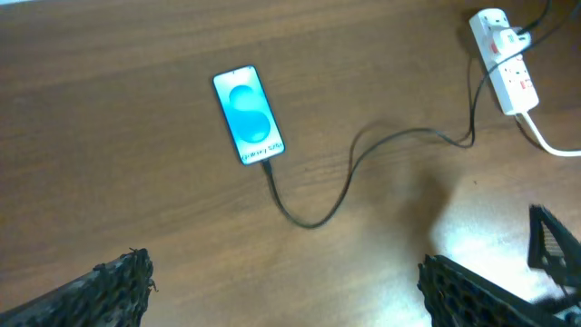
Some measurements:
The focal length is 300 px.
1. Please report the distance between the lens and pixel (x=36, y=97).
roughly 45.3 centimetres
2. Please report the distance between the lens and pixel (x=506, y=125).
roughly 55.8 centimetres
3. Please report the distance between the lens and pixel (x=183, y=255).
roughly 44.5 centimetres
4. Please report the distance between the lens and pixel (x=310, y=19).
roughly 53.9 centimetres
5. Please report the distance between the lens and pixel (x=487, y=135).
roughly 54.9 centimetres
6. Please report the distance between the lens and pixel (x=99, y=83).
roughly 47.0 centimetres
